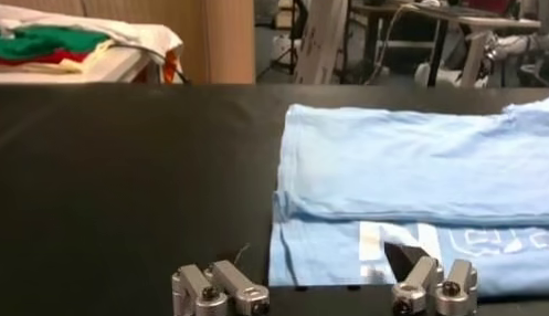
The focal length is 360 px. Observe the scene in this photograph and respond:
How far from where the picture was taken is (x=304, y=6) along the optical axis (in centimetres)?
354.8

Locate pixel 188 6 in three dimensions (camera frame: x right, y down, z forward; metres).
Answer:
(-0.395, -0.702, 1.730)

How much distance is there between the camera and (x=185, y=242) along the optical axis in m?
0.265

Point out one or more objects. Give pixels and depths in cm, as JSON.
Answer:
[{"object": "shirt", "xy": [471, 159], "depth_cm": 37.0}]

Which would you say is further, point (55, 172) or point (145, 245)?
point (55, 172)

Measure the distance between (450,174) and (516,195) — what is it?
6.1 centimetres

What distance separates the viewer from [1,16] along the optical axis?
71.2 cm

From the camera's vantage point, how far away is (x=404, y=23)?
12.137ft

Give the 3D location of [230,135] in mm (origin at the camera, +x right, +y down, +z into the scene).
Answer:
(-49, -25, 420)

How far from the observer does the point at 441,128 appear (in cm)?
43.8

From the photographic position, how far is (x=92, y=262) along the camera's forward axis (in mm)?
248

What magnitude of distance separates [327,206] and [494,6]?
1.748m

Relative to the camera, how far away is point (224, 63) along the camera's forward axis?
1.688 metres

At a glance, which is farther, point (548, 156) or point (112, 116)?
point (112, 116)

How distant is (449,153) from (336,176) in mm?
142

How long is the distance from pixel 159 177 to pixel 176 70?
870 millimetres

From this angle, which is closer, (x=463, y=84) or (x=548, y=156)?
(x=548, y=156)

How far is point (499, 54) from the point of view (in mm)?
1845
